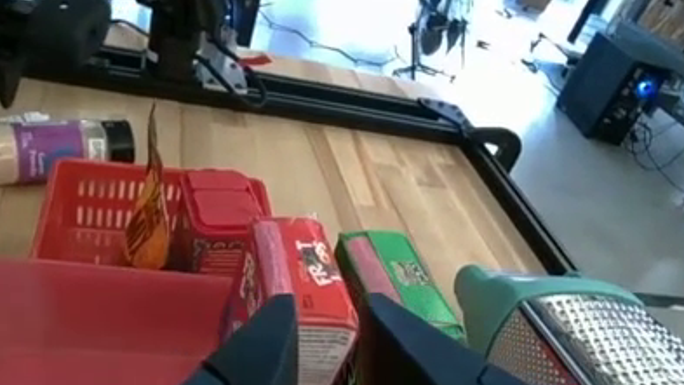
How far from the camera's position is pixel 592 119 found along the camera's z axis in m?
3.339

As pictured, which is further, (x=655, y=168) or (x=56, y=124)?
(x=655, y=168)

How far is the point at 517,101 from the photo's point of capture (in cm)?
352.9

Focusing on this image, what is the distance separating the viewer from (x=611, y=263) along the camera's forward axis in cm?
236.2

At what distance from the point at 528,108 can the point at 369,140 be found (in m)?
3.048

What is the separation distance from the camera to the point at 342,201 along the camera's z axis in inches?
21.68

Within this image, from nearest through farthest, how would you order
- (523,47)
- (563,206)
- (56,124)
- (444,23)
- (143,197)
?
(143,197) < (56,124) < (563,206) < (444,23) < (523,47)

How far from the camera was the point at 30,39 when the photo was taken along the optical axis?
368 mm

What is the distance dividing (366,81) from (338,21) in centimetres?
300.3

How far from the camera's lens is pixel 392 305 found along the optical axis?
0.100 meters

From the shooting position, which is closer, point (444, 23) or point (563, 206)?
point (563, 206)

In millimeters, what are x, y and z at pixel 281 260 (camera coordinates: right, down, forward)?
(-29, 32, 262)

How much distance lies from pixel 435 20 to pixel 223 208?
122.16 inches

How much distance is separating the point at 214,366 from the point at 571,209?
276.6cm

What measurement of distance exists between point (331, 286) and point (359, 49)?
3.189 metres

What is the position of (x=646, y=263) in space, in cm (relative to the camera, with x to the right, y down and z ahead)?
(125.5, 29.9, 245.1)

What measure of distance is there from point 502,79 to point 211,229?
12.160 ft

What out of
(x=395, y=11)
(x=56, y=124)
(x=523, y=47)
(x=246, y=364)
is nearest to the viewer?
(x=246, y=364)

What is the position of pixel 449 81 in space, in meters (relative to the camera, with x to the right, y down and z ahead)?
(0.630, -0.657, 3.482)

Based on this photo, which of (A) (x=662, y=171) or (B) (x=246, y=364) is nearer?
(B) (x=246, y=364)

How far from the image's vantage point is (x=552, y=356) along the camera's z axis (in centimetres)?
34.3

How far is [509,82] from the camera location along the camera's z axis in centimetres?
377.7

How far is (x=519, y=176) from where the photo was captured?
2739mm
